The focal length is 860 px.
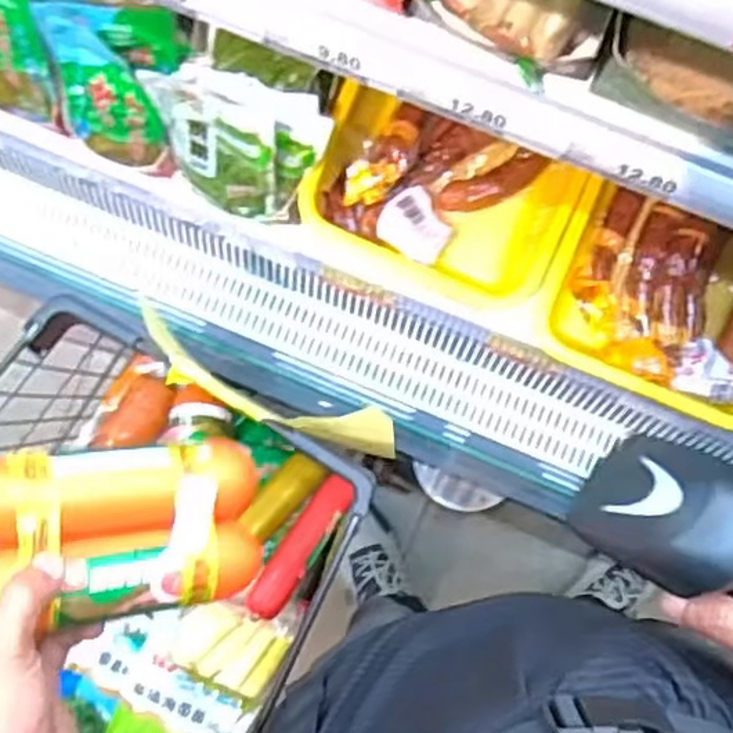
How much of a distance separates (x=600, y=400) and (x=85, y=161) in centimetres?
69.1

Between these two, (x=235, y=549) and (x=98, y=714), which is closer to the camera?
(x=235, y=549)

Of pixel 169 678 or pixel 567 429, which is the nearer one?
pixel 169 678

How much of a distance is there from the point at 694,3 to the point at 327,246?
0.605 metres

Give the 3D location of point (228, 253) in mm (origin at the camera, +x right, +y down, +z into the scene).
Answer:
(-174, -142, 1101)

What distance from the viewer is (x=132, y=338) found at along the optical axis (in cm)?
71.0

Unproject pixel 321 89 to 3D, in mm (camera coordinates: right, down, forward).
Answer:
(-46, -283, 902)

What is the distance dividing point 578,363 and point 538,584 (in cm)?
57.0

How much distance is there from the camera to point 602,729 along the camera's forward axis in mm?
360

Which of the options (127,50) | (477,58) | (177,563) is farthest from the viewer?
(127,50)

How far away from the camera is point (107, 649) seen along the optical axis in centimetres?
98.3

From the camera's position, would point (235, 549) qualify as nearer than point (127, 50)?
Yes

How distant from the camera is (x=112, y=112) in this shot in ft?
3.132

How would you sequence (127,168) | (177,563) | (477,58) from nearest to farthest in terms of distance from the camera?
(177,563) < (477,58) < (127,168)

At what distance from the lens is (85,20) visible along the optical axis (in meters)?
0.893

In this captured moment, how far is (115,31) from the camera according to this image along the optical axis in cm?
90.1

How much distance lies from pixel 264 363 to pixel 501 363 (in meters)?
0.306

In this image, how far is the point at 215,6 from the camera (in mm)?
711

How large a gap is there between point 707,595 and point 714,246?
64.4 cm

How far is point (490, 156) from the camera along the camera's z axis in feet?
3.293

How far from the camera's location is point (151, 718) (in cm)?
98.3

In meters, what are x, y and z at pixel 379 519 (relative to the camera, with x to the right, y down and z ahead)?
(0.021, 0.246, 1.369)

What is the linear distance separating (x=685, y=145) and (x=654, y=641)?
383 mm
